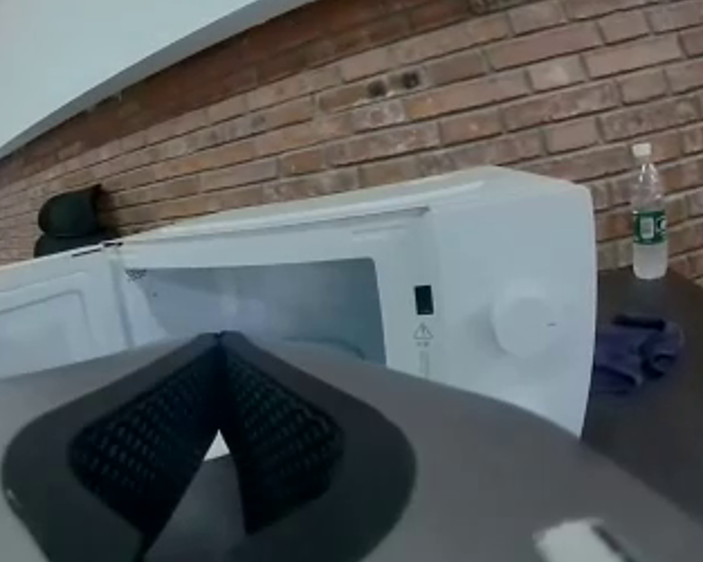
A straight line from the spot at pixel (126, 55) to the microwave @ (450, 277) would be 0.925 m long.
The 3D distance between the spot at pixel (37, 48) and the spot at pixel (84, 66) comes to 0.377 m.
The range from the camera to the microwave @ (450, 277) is 0.238 m.
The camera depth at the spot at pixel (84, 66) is 0.647 m.
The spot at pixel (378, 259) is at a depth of 0.267 m.
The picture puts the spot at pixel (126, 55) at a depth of 0.609 m.
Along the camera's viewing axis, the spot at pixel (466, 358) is 0.253 m out.
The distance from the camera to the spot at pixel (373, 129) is 0.695 m.
